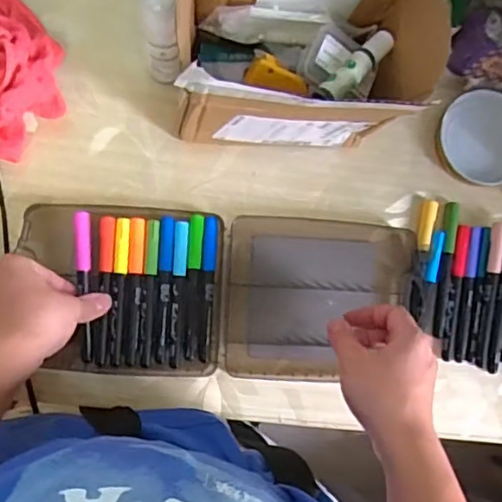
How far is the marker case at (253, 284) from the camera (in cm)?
54.4
